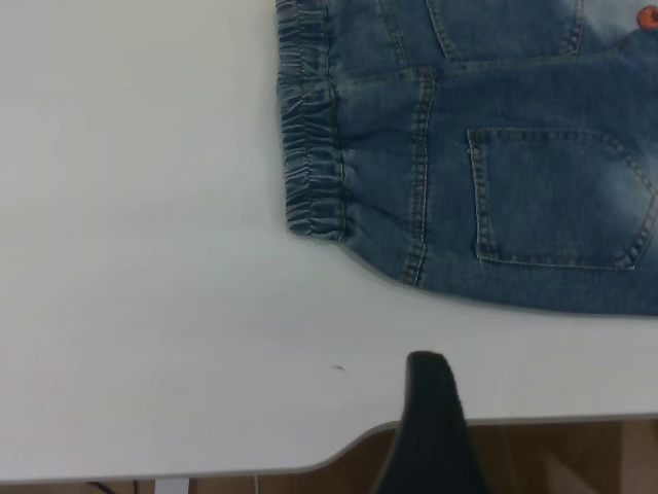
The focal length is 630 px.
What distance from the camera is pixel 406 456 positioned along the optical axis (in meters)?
0.091

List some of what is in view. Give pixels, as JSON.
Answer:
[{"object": "waistband", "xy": [307, 133]}]

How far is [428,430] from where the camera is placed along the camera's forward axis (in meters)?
0.097

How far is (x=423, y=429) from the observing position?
0.318 ft
